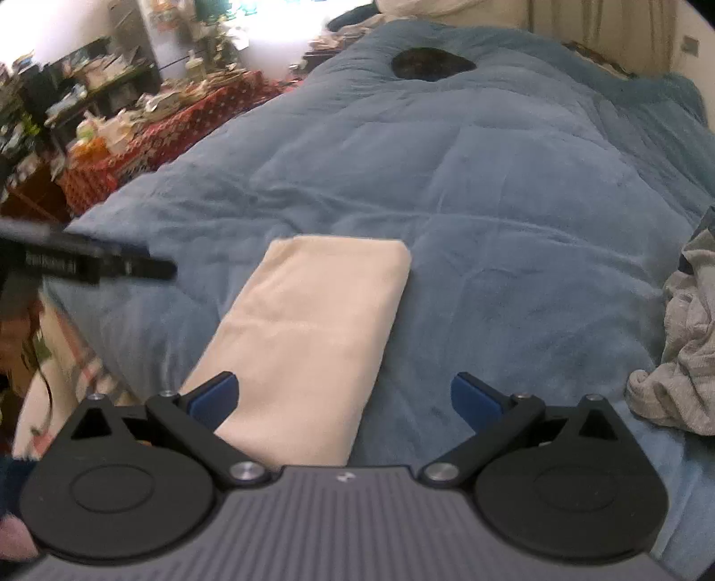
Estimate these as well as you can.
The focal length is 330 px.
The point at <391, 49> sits 1.07 m from the camera.
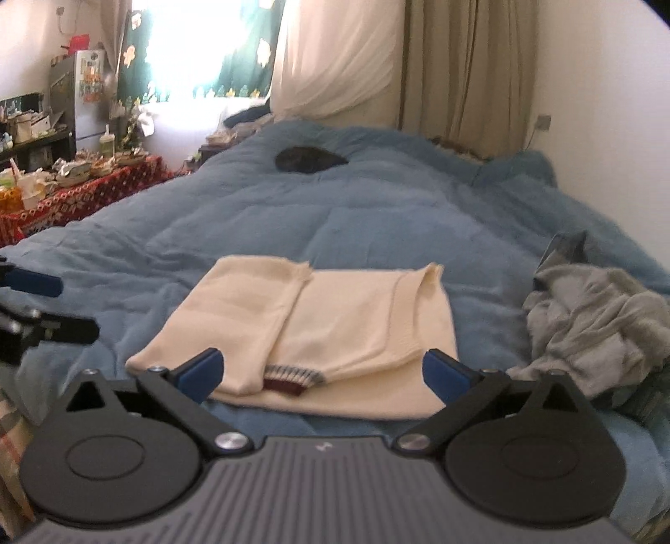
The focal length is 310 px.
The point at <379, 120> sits 1.67 m from the camera.
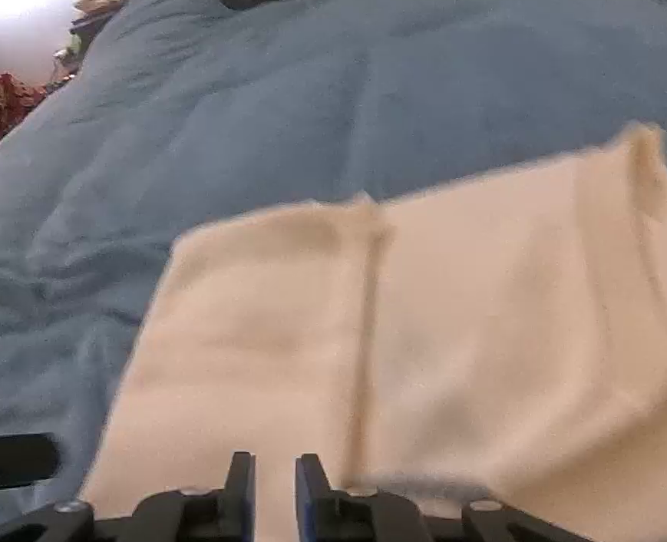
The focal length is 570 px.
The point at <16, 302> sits 0.40 m from the camera.
